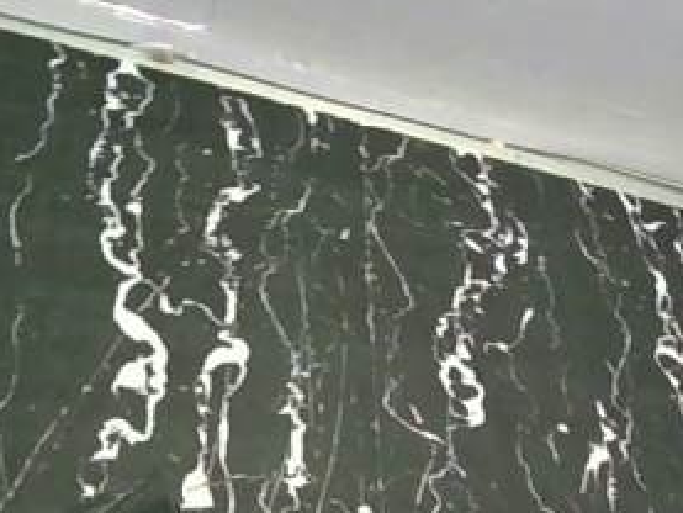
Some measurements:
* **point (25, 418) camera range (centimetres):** 43
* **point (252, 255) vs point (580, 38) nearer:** point (252, 255)
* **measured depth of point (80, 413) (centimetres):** 44
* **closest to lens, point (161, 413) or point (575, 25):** point (161, 413)
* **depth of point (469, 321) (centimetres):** 55
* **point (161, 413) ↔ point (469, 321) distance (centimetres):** 19
